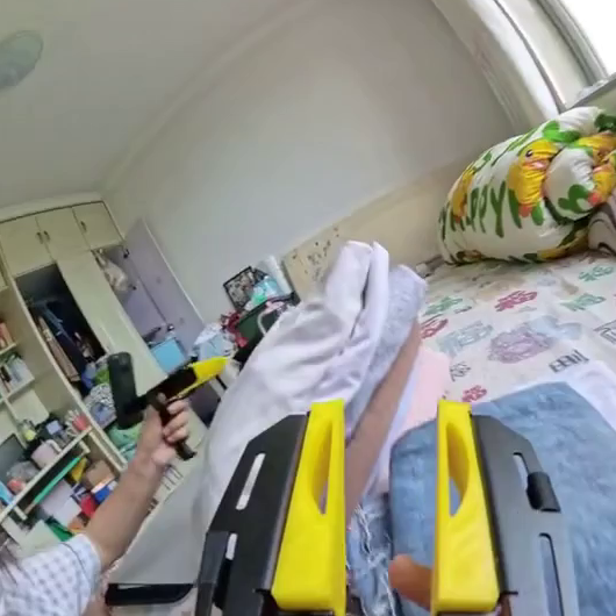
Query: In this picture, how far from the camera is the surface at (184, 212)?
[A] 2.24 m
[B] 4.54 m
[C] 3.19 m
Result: [C] 3.19 m
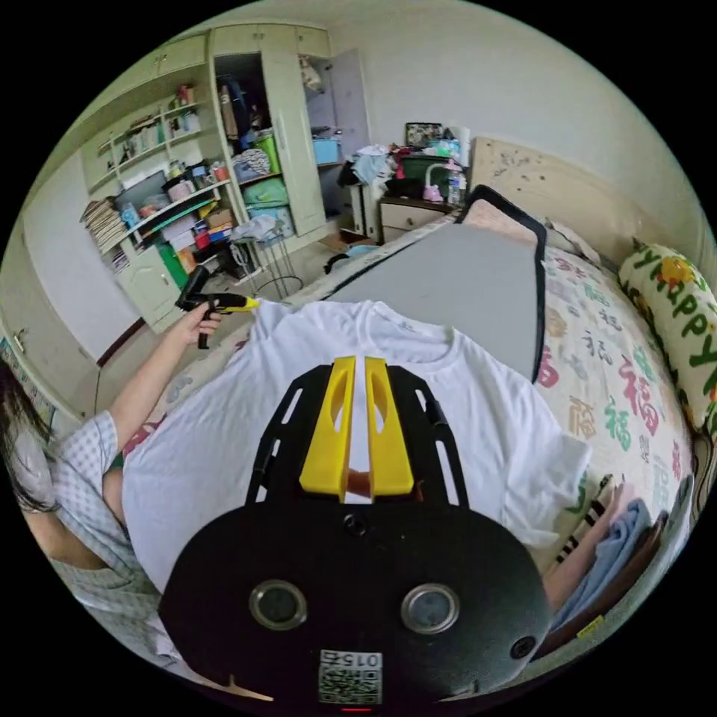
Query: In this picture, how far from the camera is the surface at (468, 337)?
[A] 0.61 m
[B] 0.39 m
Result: [B] 0.39 m
